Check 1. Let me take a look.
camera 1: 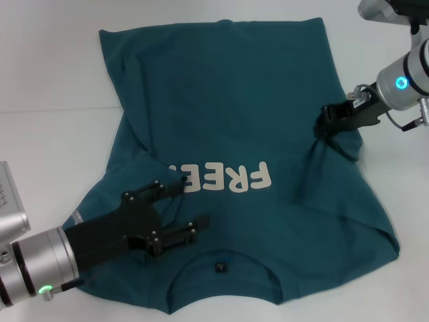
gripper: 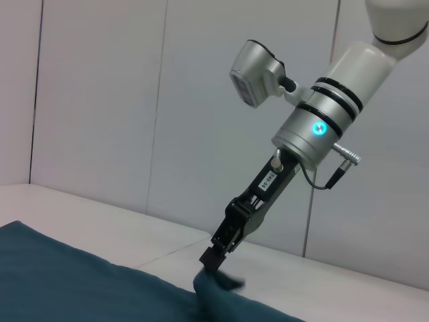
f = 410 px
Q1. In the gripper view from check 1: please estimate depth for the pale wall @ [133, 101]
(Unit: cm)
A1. 98.7

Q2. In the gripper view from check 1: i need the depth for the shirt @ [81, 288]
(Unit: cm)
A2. 53.7

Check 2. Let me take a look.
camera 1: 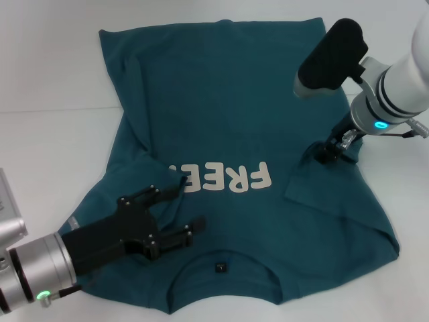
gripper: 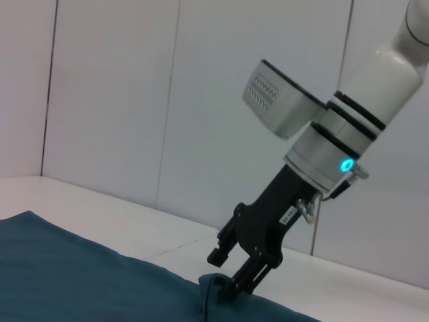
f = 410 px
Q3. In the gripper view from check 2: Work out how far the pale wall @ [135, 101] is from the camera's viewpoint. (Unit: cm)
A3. 101.0

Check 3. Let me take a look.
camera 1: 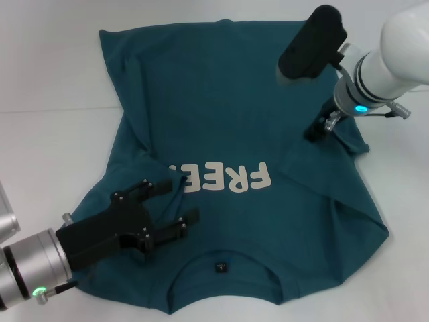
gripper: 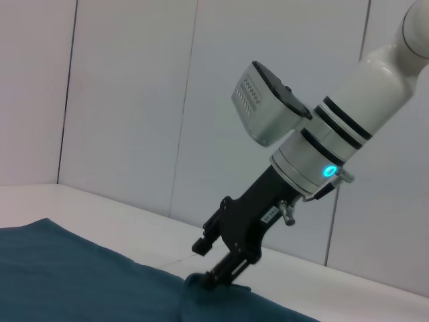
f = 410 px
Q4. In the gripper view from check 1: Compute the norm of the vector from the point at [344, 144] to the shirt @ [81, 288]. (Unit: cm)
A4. 51.8

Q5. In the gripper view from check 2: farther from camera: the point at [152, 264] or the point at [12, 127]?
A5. point at [12, 127]

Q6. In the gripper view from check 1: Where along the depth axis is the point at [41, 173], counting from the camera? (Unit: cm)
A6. 112.8

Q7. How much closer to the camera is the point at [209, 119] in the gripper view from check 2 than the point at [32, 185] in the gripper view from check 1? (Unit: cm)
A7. 21.1

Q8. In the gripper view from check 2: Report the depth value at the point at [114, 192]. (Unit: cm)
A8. 105.2

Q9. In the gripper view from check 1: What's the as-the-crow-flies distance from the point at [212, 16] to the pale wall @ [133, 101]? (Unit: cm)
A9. 27.2

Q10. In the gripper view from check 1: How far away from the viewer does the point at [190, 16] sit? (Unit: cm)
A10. 90.9

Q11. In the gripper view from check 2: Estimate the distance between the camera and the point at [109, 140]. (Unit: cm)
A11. 105.3

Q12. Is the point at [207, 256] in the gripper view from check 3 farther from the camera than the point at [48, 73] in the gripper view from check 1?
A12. no

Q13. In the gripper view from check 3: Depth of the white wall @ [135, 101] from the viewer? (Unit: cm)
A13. 104.7

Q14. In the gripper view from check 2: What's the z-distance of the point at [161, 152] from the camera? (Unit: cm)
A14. 98.1

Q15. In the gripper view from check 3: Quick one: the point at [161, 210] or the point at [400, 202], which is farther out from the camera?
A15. point at [161, 210]

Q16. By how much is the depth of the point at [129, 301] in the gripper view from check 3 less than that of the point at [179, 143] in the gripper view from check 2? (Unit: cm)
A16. 44.0

